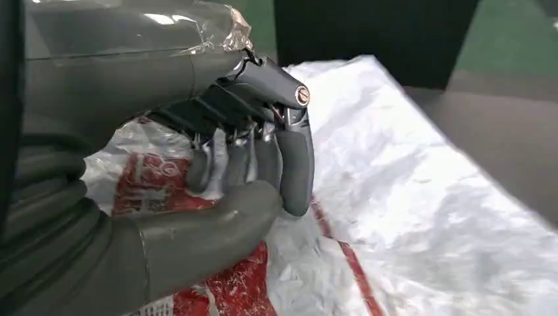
### How far does the camera sit from the surface at x=456, y=38?
(1) 20.7 cm
(2) 57.6 cm
(3) 34.6 cm
(1)

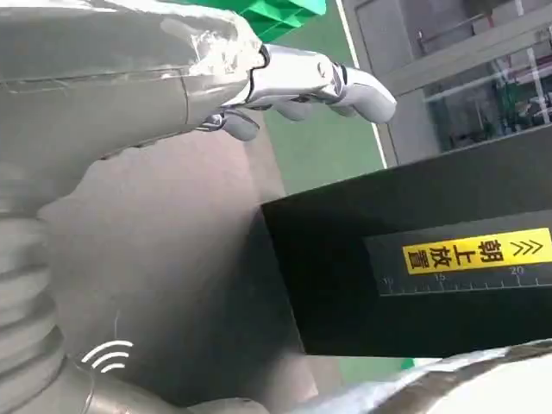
### How far does the camera sit from the surface at x=495, y=334?
(1) 49.2 cm
(2) 23.5 cm
(3) 11.2 cm
(4) 5.3 cm
(2)

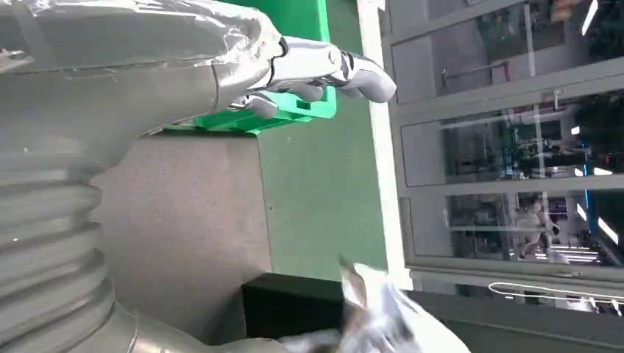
### How far does the camera sit from the surface at x=320, y=312?
(1) 267.8 cm
(2) 56.4 cm
(3) 122.9 cm
(4) 25.9 cm
(4)

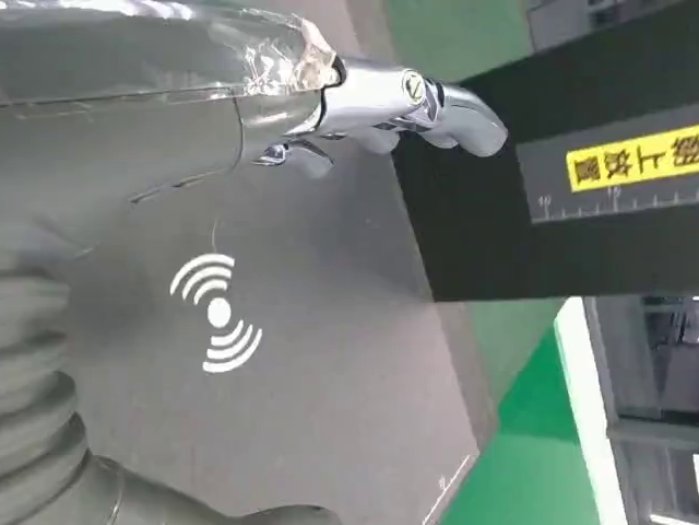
### How far does the camera sit from the surface at x=690, y=30?
(1) 19.9 cm
(2) 11.8 cm
(1)

